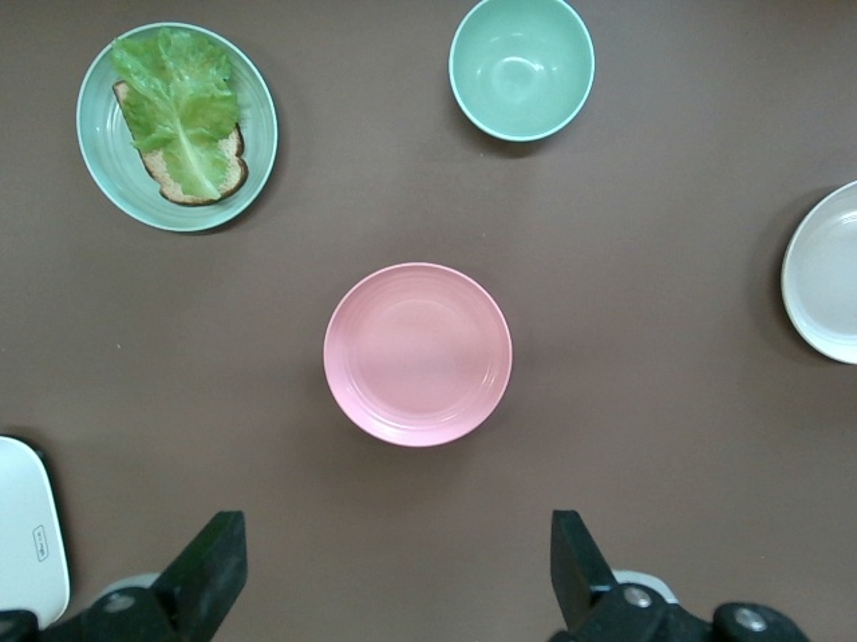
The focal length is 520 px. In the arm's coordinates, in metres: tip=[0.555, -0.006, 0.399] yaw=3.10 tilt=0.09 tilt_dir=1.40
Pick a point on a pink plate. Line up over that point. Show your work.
Pink plate: pixel (418, 341)
Where the gripper would land: (427, 319)
Gap right in the image ≈ -0.010 m
Gap up in the image ≈ -0.024 m
Image right, in the arm's axes = (cos(yaw), sin(yaw)) = (cos(3.10), sin(3.10)) = (-0.999, 0.042)
Image up, in the arm's axes = (-sin(yaw), cos(yaw)) = (-0.042, -0.999)
Move = gap right × image right + gap up × image up = -0.010 × (-0.999, 0.042) + (-0.024) × (-0.042, -0.999) = (0.011, 0.024) m
Target = tip + move = (0.555, -0.006) + (0.011, 0.024) = (0.566, 0.018) m
Distance to move = √(0.011² + 0.024²) = 0.026 m
Lined up before moving (within 0.02 m)? 0.026 ≥ 0.02, so no
